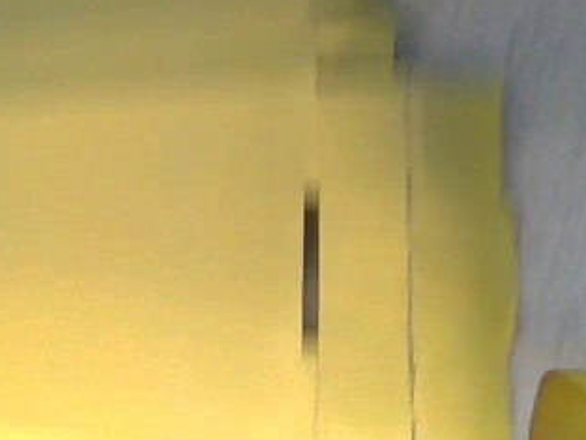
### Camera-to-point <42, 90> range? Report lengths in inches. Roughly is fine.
12 inches

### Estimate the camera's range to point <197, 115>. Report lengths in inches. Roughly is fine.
11 inches

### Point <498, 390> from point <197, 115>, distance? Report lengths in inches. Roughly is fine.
5 inches

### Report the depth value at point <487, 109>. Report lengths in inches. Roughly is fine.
10 inches

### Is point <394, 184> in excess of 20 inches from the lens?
no

